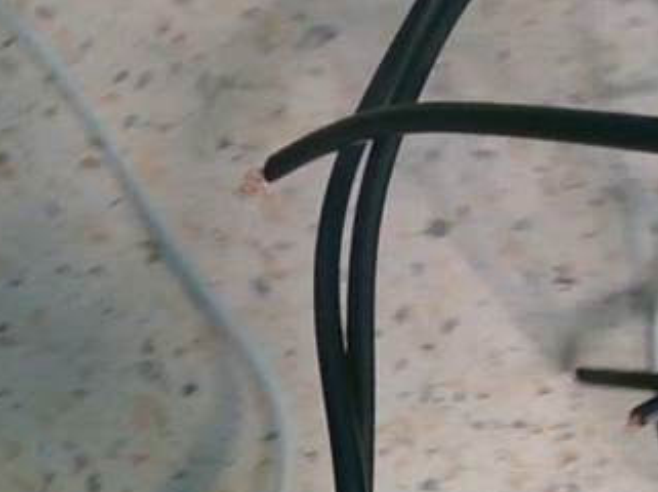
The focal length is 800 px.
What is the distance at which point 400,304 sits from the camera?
128 mm

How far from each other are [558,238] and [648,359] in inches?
1.05

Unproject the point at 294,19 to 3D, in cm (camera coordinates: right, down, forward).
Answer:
(-0.6, -3.6, 13.1)

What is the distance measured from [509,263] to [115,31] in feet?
0.239

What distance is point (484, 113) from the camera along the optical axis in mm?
79

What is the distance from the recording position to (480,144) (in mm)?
136

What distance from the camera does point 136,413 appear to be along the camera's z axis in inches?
4.60

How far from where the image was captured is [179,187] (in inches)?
4.85

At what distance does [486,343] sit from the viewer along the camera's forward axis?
0.131 m

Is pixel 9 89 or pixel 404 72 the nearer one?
pixel 404 72

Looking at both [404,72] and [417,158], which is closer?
[404,72]

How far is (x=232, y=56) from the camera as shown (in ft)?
0.420

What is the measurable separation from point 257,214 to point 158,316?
2.2 cm

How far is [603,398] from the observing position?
13.4cm

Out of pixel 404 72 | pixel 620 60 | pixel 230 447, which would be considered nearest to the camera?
pixel 404 72

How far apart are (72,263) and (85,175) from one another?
0.013 metres

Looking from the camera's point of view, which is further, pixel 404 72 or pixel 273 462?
pixel 273 462

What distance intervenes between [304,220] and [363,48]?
0.031m

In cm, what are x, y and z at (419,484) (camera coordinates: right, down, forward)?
(1.4, 3.8, 12.5)

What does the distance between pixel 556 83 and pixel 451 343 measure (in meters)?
0.050

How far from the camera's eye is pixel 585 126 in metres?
0.074

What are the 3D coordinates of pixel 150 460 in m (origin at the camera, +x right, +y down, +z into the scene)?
(-0.026, 0.032, 0.116)

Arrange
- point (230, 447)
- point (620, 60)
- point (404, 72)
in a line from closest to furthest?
point (404, 72), point (230, 447), point (620, 60)
